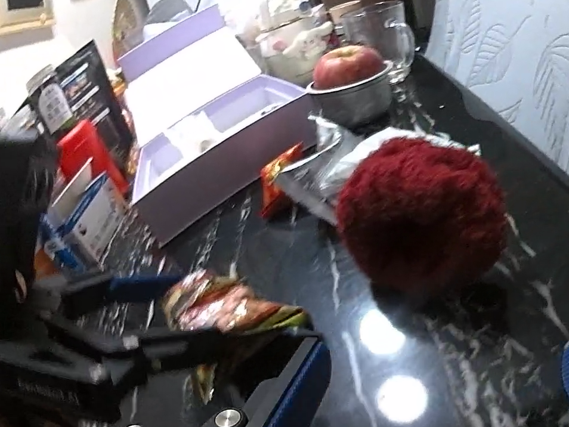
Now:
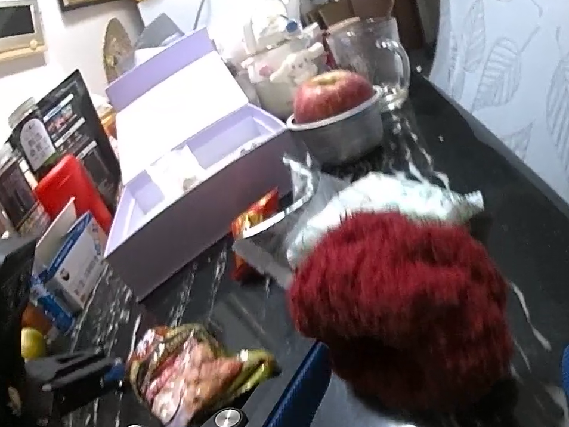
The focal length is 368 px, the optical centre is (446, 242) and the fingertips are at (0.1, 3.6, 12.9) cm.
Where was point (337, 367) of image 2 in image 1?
[368, 262]
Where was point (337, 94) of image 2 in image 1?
[355, 64]
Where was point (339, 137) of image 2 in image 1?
[354, 102]
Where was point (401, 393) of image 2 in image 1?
[418, 280]
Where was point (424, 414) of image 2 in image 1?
[436, 302]
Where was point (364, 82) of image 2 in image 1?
[377, 55]
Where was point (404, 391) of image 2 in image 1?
[421, 277]
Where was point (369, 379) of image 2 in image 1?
[392, 272]
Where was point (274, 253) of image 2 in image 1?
[305, 187]
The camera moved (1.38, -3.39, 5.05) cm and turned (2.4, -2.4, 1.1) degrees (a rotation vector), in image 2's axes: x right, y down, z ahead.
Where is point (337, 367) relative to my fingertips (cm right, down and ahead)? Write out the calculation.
Same point in image 1: (368, 262)
Lens distortion: too large to triangulate
Depth by eye ≈ 14.8 cm
Right of the camera ≈ -4.7 cm
Down from the camera ≈ 5.4 cm
From the fingertips = (right, down, depth) − fingertips = (-4.7, 5.4, 14.8) − (0.1, 3.6, 12.9) = (-4.8, 1.8, 1.9) cm
If I closed now, would that point be between the fingertips? no
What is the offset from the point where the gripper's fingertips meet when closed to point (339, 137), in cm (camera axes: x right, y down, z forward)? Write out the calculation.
Same point in image 1: (354, 102)
Lens distortion: significant, but it mostly cancels in the depth
With the camera's turn undone = (354, 102) rotated by (-2.4, 2.4, -1.1) degrees = (369, 122)
Disparity in x = 369 − 339 = 30 px
Pixels from centre = 369 − 446 = -77 px
Depth = (focal length × move right − pixels from centre × move ahead) ÷ disparity = (368 × 1.38 − (-77) × 5.05) ÷ 30 = (507.84 − (-388.85)) ÷ 30 = 896.69 ÷ 30 = 29.9 cm
Right of the camera ≈ -9.3 cm
Down from the camera ≈ -9.0 cm
From the fingertips = (right, down, depth) − fingertips = (-9.3, -9.0, 29.9) − (0.1, 3.6, 12.9) = (-9.4, -12.6, 17.0) cm
If I closed now, would that point be between the fingertips? no
